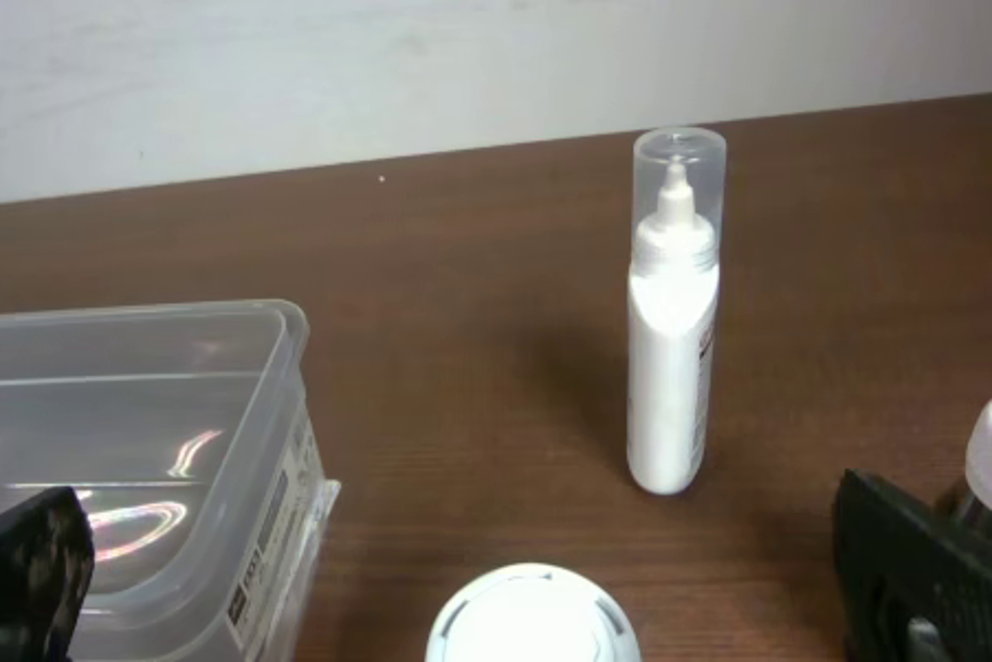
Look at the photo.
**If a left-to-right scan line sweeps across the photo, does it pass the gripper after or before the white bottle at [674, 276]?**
Before.

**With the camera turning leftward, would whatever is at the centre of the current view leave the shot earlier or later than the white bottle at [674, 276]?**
Later.

